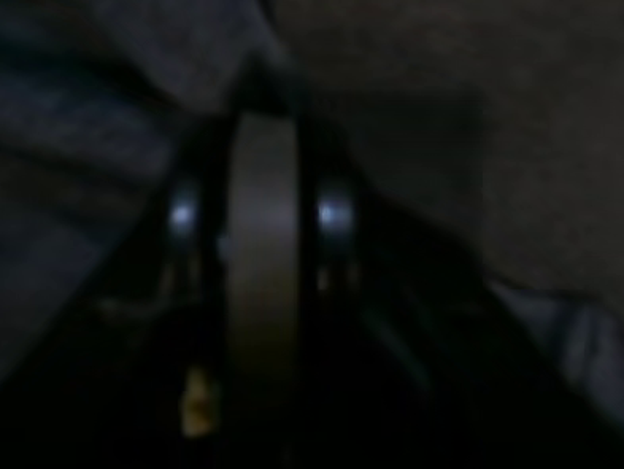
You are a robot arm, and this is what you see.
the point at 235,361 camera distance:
0.10 m
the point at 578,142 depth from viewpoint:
0.15 m
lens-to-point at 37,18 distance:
0.14 m
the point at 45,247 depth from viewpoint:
0.15 m
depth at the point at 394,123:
0.15 m
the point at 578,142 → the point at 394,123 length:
0.03 m
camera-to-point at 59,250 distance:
0.15 m
